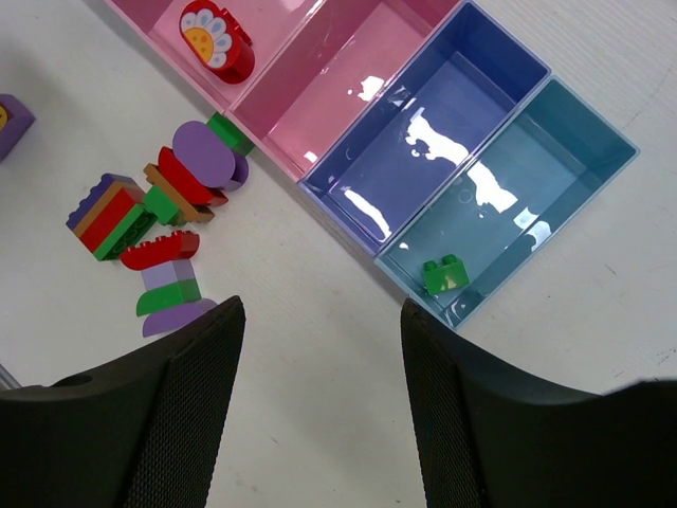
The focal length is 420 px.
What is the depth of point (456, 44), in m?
0.320
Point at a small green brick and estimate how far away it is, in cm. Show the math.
Position in the image: (184, 291)
Edges: (136, 305), (198, 287)
Apparent size = √((198 - 136)² + (305 - 287)²) = 65 px
Actual size ≈ 5.4 cm
Depth = focal length · actual size / apparent size = 420 · 5.4 / 65 = 34.9 cm
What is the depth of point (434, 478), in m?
0.098
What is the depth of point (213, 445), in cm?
11.4
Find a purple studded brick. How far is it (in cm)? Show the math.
Position in the image: (170, 272)
Edges: (143, 280), (191, 266)
Apparent size = √((191 - 143)² + (280 - 266)²) = 50 px
Actual size ≈ 4.2 cm
Depth = focal length · actual size / apparent size = 420 · 4.2 / 50 = 35.3 cm
